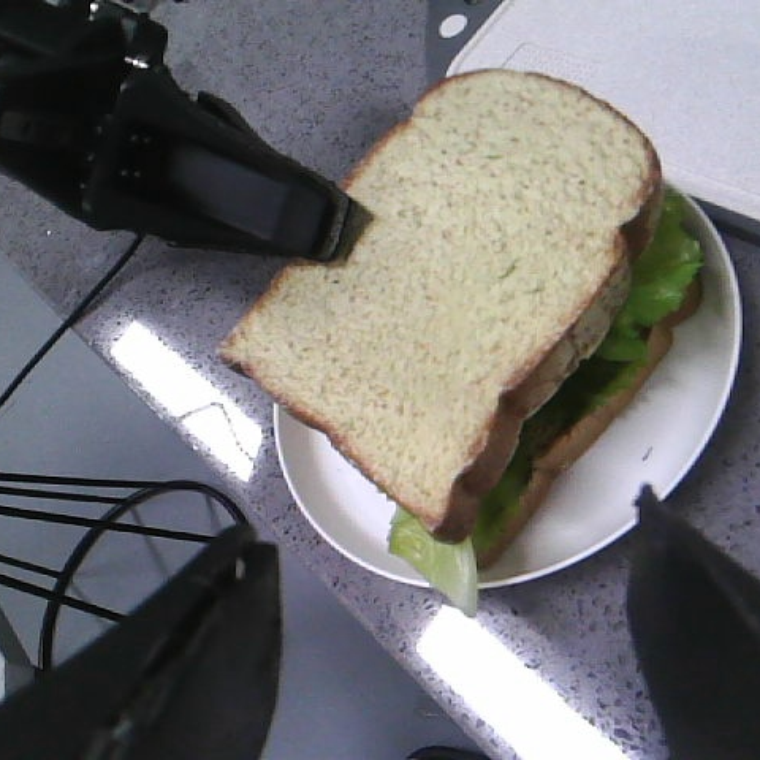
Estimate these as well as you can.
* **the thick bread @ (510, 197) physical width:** 134 mm
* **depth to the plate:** 262 mm
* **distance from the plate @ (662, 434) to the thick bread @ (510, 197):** 94 mm
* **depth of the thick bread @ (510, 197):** 244 mm
